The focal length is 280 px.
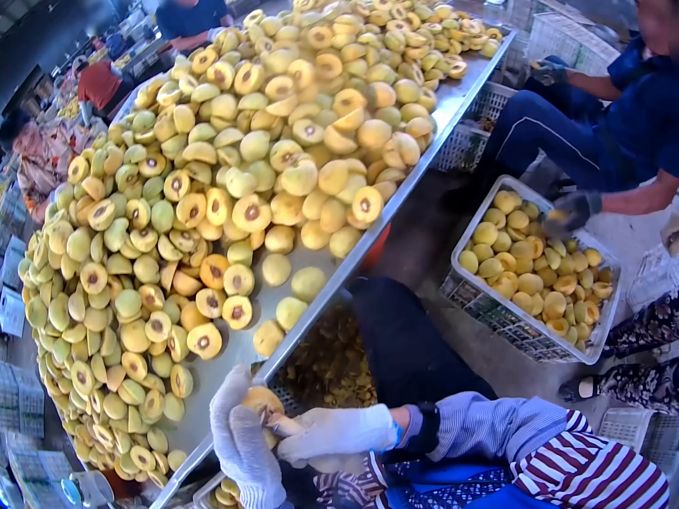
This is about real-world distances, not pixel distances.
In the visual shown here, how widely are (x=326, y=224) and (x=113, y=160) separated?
0.49m

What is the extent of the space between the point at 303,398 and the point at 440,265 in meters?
0.61

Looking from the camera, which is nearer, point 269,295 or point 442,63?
point 269,295

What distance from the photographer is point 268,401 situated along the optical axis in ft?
0.89

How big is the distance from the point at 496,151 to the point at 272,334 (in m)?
0.79

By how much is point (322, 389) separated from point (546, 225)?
0.73 meters

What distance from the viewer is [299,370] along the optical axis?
0.79m

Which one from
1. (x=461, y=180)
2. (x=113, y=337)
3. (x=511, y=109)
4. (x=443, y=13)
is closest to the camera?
(x=113, y=337)

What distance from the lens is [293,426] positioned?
252 mm

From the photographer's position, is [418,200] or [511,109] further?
[418,200]

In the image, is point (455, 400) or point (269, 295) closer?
point (455, 400)

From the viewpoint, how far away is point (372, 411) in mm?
265

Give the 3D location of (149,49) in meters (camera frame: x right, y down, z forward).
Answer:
(-2.404, -2.531, 2.155)

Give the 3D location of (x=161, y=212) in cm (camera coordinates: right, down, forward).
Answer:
(-35.8, -8.1, 47.6)

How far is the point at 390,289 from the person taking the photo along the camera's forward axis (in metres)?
0.47

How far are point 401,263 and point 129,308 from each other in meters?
0.78

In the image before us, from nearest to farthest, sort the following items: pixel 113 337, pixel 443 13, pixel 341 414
pixel 341 414, pixel 113 337, pixel 443 13

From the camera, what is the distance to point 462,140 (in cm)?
87.1

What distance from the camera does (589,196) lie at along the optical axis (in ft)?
1.39

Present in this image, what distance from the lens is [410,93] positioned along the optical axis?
0.57 meters

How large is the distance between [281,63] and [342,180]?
1.064 ft

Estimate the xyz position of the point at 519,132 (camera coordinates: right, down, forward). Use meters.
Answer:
(0.499, -0.336, 0.602)

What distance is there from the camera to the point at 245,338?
0.53m
